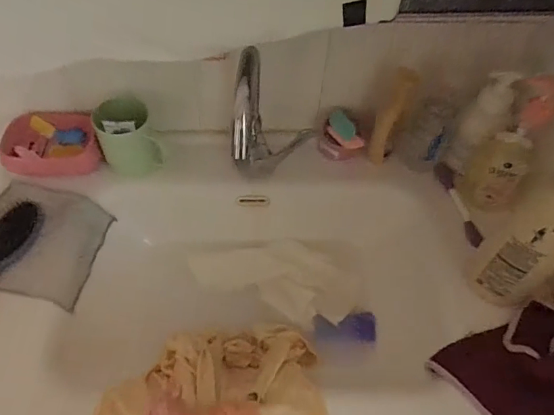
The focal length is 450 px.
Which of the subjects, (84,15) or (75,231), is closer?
(84,15)

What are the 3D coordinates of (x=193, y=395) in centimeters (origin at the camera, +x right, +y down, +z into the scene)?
(-9.4, 21.0, 50.2)

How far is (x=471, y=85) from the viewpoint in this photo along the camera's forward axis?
0.69 meters

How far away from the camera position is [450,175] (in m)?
0.72

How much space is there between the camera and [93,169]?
71.0cm

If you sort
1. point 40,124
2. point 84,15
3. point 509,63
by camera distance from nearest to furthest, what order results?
point 84,15, point 509,63, point 40,124

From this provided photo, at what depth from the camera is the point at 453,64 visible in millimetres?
693

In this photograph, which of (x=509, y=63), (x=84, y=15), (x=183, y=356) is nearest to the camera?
(x=84, y=15)

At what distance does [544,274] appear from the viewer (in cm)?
56.2

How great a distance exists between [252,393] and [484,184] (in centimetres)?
45.4

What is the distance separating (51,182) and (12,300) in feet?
0.61

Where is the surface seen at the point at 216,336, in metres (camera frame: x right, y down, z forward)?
(-0.090, 0.190, 0.663)

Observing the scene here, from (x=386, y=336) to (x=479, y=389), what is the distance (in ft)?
0.71

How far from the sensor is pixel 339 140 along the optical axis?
715 millimetres

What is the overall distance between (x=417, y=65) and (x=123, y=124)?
17.81 inches

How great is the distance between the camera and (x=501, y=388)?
558 mm

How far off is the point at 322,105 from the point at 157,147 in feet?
0.89

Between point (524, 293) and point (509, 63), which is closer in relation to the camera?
point (524, 293)

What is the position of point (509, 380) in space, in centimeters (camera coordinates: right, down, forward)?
(27.9, 20.8, 55.4)

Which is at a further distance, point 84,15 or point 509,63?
point 509,63

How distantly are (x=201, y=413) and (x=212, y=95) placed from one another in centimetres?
54.4

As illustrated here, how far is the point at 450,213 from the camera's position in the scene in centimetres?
72.7

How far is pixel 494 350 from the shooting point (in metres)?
0.57
